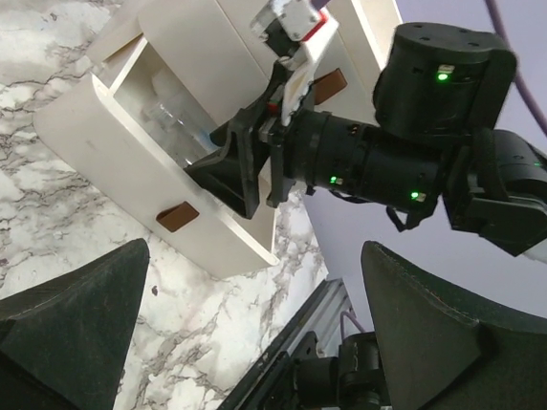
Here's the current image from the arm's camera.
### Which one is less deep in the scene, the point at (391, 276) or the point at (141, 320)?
the point at (391, 276)

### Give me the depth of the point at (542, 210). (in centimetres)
23.5 cm

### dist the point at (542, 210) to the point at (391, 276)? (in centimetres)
18.2 cm

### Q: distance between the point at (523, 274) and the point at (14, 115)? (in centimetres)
76.7 cm

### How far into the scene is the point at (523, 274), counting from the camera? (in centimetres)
65.8 cm

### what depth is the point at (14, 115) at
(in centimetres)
28.7 cm

